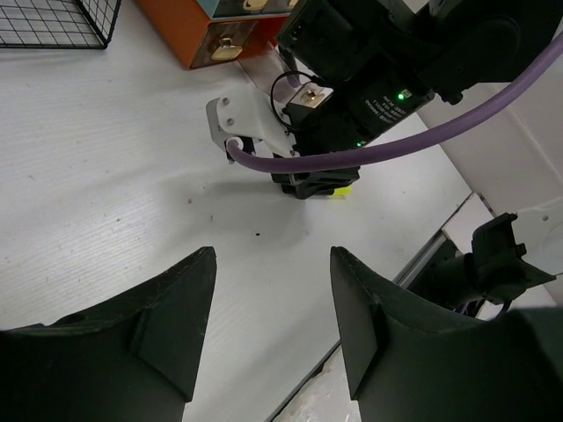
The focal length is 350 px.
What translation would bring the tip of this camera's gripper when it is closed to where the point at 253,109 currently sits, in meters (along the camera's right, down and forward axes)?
(-0.018, -0.101, 0.122)

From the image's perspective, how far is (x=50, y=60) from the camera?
1.071ft

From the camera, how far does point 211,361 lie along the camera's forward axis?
29.0 centimetres

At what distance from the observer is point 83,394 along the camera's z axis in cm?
5.8

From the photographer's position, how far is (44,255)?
0.26 meters

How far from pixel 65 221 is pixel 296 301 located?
22.6 cm

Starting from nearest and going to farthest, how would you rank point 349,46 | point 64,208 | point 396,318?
point 396,318 → point 349,46 → point 64,208

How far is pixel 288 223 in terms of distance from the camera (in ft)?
1.32

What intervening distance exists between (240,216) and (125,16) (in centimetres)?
27.6

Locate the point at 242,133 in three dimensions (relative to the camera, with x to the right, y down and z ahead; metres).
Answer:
(-0.032, -0.065, 0.269)

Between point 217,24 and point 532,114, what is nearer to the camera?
point 217,24

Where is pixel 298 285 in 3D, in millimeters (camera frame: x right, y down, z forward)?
(16, 75, 372)

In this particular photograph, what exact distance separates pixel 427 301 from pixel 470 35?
184 millimetres

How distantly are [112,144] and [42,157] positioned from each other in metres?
0.06

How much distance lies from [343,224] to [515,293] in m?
0.21

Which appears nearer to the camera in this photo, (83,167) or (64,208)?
(64,208)

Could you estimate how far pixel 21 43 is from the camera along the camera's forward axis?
0.32m

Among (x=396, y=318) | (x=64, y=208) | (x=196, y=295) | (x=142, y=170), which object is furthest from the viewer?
(x=142, y=170)

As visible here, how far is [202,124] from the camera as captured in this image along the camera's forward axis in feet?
1.29

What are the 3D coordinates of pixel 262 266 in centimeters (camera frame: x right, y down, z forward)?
(-2.2, 5.3, 35.8)

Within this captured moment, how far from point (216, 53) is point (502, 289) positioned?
435 millimetres

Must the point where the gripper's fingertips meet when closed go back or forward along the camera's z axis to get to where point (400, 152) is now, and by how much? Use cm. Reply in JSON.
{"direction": "forward", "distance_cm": 2.6}

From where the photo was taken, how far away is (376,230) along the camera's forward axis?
0.48 m

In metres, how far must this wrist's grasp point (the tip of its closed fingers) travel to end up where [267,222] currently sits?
0.24

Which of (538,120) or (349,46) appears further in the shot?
(538,120)

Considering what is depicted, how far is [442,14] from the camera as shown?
0.687 ft

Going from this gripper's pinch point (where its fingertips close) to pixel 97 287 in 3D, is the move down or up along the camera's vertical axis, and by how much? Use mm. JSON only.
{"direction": "down", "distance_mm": 39}
